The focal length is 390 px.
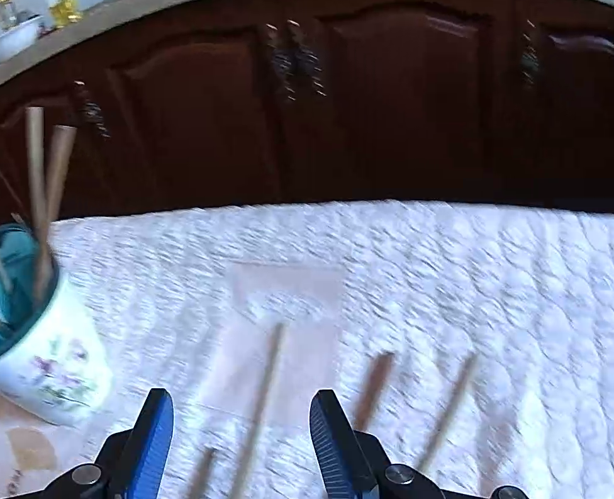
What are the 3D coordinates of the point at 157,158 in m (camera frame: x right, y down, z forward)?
(-0.307, -0.201, 0.766)

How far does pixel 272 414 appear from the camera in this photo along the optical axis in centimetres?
25.3

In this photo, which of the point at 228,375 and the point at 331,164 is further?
the point at 331,164

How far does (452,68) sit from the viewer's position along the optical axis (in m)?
0.592

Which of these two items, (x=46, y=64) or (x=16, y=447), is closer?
(x=16, y=447)

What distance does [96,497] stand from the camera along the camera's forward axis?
58 millimetres

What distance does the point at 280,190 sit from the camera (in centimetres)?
80.6

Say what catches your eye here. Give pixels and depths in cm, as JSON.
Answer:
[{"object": "white quilted cloth", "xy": [514, 296], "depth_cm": 27.6}]

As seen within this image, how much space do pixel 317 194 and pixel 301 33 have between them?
334 mm

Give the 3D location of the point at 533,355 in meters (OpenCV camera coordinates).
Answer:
(0.177, 0.072, 0.253)

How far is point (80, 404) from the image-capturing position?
0.842 feet

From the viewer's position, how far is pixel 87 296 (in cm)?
34.9

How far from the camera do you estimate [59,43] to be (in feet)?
1.829

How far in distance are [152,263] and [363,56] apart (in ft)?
1.620

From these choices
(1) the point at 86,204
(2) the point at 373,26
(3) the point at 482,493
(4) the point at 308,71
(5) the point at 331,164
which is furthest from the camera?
(1) the point at 86,204

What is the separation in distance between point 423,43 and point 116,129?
0.614 m

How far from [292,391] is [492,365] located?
152 millimetres

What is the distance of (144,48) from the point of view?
23.57 inches
